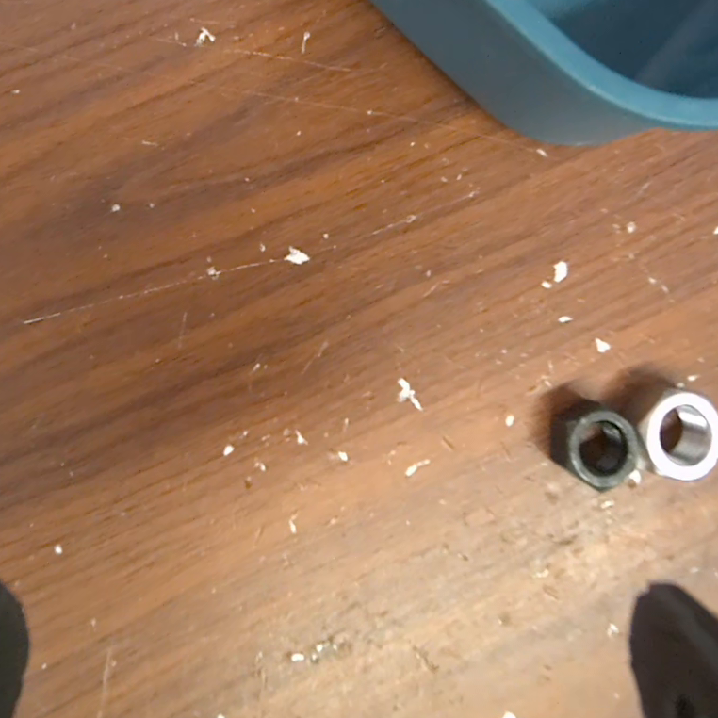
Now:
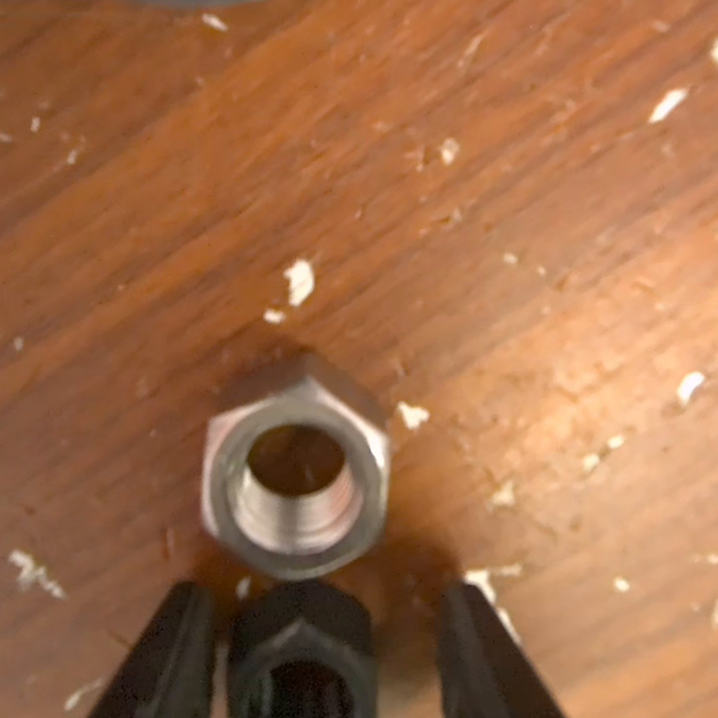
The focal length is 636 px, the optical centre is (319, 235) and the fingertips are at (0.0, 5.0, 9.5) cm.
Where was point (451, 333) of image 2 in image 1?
[625, 309]
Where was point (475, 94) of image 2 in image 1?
[644, 206]
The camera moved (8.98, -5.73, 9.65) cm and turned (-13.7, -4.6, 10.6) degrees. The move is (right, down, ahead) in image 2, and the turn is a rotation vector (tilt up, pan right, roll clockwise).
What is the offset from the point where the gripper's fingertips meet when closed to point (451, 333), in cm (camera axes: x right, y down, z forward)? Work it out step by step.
Match in image 1: (625, 309)
Lens distortion: small
Corrected for the turn = (625, 309) rotated by (13.7, 4.6, -10.6) degrees = (689, 91)
Shift in y = 91 − 333 = -242 px
Pixels from centre = 91 − 235 = -144 px
Depth = (focal length × move down − pixels from centre × move ahead) ÷ shift = (636 × (-5.73) − (-144) × 9.65) ÷ (-242) = (-3644.28 − (-1389.6)) ÷ (-242) = -2254.68 ÷ (-242) = 9.3 cm
Right of the camera = (x − centre x) × depth ÷ focal length = (451 − 319) × 9.3 ÷ 636 = 1.9 cm
Down from the camera = (y − centre y) × depth ÷ focal length = (333 − 235) × 9.3 ÷ 636 = 1.4 cm
From the fingertips = (right, down, depth) − fingertips = (1.9, 1.4, 9.3) − (0.0, 5.0, 9.5) = (1.9, -3.6, -0.2) cm
Is that point where the fingertips would close? no
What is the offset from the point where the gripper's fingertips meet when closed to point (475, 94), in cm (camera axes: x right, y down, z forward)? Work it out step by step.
Match in image 1: (644, 206)
Lens distortion: small
Corrected for the turn = (644, 206) rotated by (13.7, 4.6, -10.6) degrees = (704, -28)
Shift in x = 704 − 475 = 229 px
Pixels from centre = 704 − 319 = 385 px
Depth = (focal length × move right − pixels from centre × move ahead) ÷ shift = (636 × 8.98 − 385 × 9.65) ÷ 229 = (5711.28 − 3715.25) ÷ 229 = 1996.03 ÷ 229 = 8.7 cm
Right of the camera = (x − centre x) × depth ÷ focal length = (475 − 319) × 8.7 ÷ 636 = 2.1 cm
Down from the camera = (y − centre y) × depth ÷ focal length = (94 − 235) × 8.7 ÷ 636 = -1.9 cm
From the fingertips = (right, down, depth) − fingertips = (2.1, -1.9, 8.7) − (0.0, 5.0, 9.5) = (2.1, -6.9, -0.8) cm
Is that point where the fingertips would close? no
